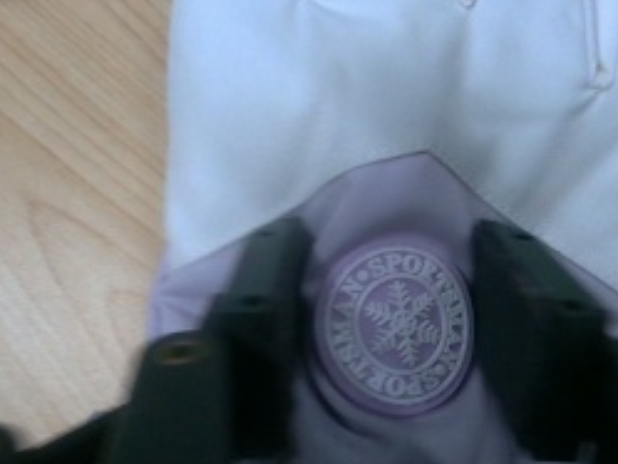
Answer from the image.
At which pixel can you see a round badge, and how far away, in millimetres? (Use 'null' if it's out of view.)
395,323, 92 mm
Calculate the distance from pixel 567,284 to pixel 348,437. Report lengths in millimetres. Reply in plain English.
Just about 43 mm.
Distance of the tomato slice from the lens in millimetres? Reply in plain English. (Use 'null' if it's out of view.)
null
Camera-to-pixel 532,18 range in millimetres? Reply in plain English.
That's 109 mm.
